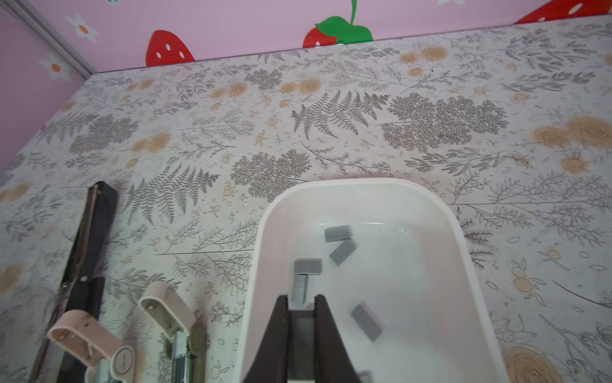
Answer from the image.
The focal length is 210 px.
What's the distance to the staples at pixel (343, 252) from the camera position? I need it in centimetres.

The camera is 22.7 centimetres from the staples at pixel (343, 252).

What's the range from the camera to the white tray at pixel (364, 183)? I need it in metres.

Its depth is about 0.194 metres.

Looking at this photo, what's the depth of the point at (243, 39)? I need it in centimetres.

Approximately 49.1 centimetres.

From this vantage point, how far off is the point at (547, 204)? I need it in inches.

That's 8.5 inches.

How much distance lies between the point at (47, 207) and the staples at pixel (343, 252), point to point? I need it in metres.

It comes to 0.498 metres.

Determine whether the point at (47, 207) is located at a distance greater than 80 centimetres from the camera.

No

